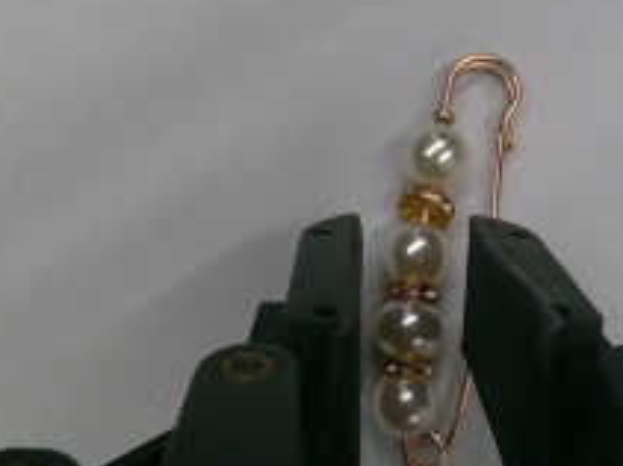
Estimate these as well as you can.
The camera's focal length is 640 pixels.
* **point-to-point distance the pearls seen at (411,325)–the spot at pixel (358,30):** 5.8 cm.
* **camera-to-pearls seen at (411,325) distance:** 10.9 cm.
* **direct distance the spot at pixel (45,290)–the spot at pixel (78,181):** 2.1 cm.
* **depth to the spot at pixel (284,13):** 12.7 cm.
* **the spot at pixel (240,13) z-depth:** 12.8 cm.
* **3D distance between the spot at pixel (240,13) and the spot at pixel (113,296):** 5.9 cm.
